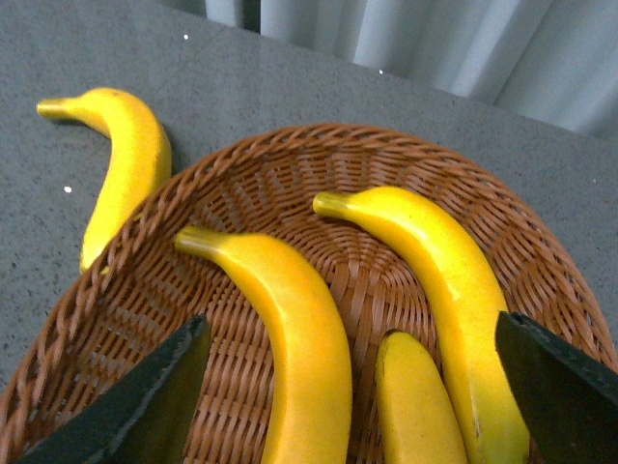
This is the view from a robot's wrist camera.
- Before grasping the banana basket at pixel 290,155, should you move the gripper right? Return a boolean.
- False
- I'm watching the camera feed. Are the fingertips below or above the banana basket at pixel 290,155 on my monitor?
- Below.
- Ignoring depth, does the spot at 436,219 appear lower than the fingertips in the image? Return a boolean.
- False.
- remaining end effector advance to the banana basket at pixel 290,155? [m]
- Around 0.169 m.
